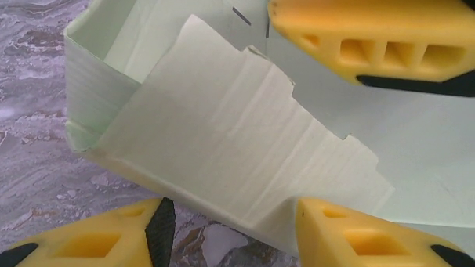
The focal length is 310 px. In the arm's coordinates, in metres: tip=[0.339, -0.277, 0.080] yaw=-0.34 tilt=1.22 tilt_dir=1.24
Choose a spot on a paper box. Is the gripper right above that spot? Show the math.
Paper box: at (181, 108)
Spot straight below the gripper: (232, 214)
Gap right in the image ≈ -0.012 m
Gap up in the image ≈ 0.012 m
Image right, in the arm's axes = (cos(yaw), sin(yaw)) = (cos(-0.34), sin(-0.34)) = (0.943, -0.333)
Image up, in the arm's axes = (-sin(yaw), cos(yaw)) = (0.333, 0.943)
Move = gap right · image right + gap up · image up = -0.012 · (0.943, -0.333) + 0.012 · (0.333, 0.943) = (-0.007, 0.015) m
Target = tip + move = (0.339, -0.277) + (-0.007, 0.015) = (0.332, -0.262) m
Distance to move = √((-0.007)² + 0.015²) = 0.017 m
Lined up (within 0.02 m)? 0.017 < 0.02, so yes
